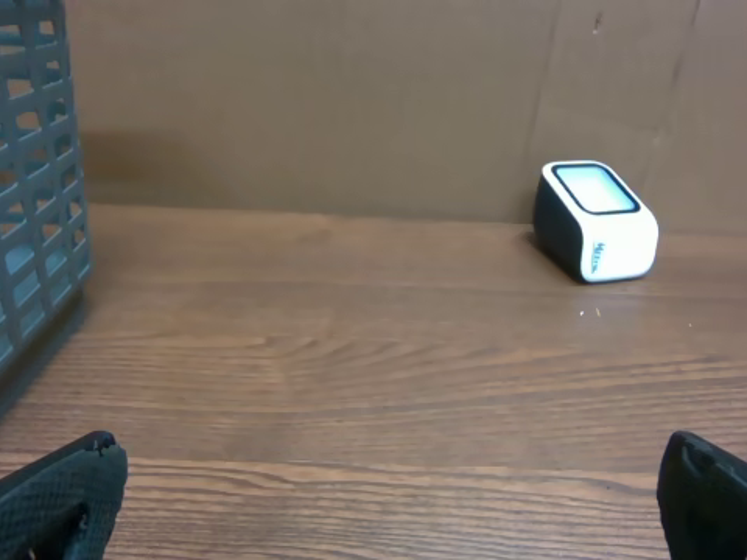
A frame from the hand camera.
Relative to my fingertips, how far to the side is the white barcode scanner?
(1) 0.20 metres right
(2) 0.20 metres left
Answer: (1) 0.20 metres right
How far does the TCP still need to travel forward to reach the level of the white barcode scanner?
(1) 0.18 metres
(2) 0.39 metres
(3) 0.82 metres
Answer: (2) 0.39 metres
